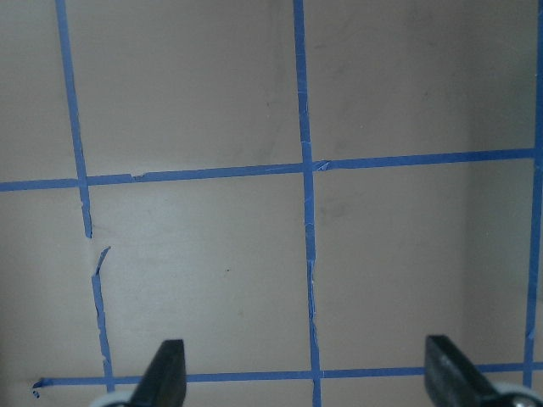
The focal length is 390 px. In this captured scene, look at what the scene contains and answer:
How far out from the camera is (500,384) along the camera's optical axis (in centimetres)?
44.6

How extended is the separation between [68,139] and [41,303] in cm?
19.7

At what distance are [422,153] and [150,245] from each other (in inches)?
12.26

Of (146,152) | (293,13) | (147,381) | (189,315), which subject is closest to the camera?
(147,381)

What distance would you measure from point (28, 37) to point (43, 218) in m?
0.193

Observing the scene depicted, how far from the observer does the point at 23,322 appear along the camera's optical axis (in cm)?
46.4

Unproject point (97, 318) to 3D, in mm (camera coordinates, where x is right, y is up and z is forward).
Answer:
(-210, -138, 458)

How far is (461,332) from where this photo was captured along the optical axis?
1.440 ft

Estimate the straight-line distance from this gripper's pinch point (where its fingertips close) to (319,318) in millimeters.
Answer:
297

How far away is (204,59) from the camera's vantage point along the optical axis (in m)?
0.403

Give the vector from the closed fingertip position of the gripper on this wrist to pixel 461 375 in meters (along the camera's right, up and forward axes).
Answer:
(0.045, 0.008, -0.042)

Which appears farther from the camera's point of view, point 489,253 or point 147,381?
point 489,253

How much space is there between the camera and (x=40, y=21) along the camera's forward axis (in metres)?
0.404

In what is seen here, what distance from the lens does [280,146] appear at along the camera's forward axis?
414 mm

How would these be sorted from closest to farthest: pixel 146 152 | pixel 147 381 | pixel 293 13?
1. pixel 147 381
2. pixel 293 13
3. pixel 146 152

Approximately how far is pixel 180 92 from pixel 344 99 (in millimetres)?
171

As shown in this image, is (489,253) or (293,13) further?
(489,253)

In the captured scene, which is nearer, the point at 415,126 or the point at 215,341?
the point at 415,126

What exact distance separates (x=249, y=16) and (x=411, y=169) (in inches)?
8.99

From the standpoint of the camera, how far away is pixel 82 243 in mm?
444

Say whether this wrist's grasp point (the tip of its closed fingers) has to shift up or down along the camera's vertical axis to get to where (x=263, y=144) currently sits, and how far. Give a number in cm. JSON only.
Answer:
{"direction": "up", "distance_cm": 12.0}

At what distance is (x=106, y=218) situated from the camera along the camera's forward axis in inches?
17.20

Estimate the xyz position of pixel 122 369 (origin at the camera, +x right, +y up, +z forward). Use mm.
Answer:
(-184, -202, 468)

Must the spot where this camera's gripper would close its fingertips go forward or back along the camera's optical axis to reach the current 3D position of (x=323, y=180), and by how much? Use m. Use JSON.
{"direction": "forward", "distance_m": 0.258}

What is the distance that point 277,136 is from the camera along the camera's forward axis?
1.353 feet

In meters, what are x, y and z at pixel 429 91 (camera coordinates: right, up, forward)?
(0.155, 0.111, 0.397)

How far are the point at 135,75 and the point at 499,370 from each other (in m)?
0.516
